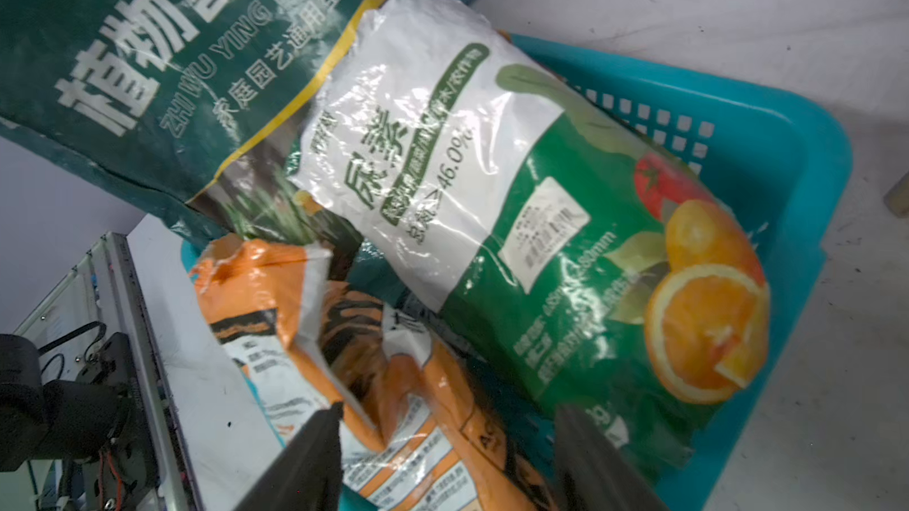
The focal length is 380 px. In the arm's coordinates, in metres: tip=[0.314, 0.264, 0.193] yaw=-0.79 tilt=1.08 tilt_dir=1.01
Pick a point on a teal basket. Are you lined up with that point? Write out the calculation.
Teal basket: pixel (773, 162)
Going straight down, the gripper lands at: (503, 441)
Error right in the image ≈ 0.128 m
Error up in the image ≈ 0.103 m
Image right, in the arm's axes = (cos(yaw), sin(yaw)) = (cos(-0.79), sin(-0.79)) = (0.704, -0.710)
Image up, in the arm's axes = (-sin(yaw), cos(yaw)) = (0.710, 0.704)
Move = error right × image right + error up × image up = 0.128 × (0.704, -0.710) + 0.103 × (0.710, 0.704) = (0.163, -0.018) m
Target = tip + move = (0.314, 0.264) + (0.163, -0.018) = (0.477, 0.246) m
Distance to move = √(0.163² + (-0.018)²) = 0.164 m
Lined up (within 0.02 m)? 0.164 ≥ 0.02, so no
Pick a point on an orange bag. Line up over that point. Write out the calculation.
Orange bag: pixel (272, 302)
Going straight down, the gripper lands at: (503, 441)
Error right in the image ≈ -0.050 m
Error up in the image ≈ 0.032 m
Image right, in the arm's axes = (cos(yaw), sin(yaw)) = (cos(-0.79), sin(-0.79)) = (0.704, -0.710)
Image up, in the arm's axes = (-sin(yaw), cos(yaw)) = (0.710, 0.704)
Move = error right × image right + error up × image up = -0.050 × (0.704, -0.710) + 0.032 × (0.710, 0.704) = (-0.012, 0.058) m
Target = tip + move = (0.314, 0.264) + (-0.012, 0.058) = (0.302, 0.322) m
Distance to move = √((-0.012)² + 0.058²) = 0.059 m
Lined up before moving (within 0.02 m)? 0.059 ≥ 0.02, so no
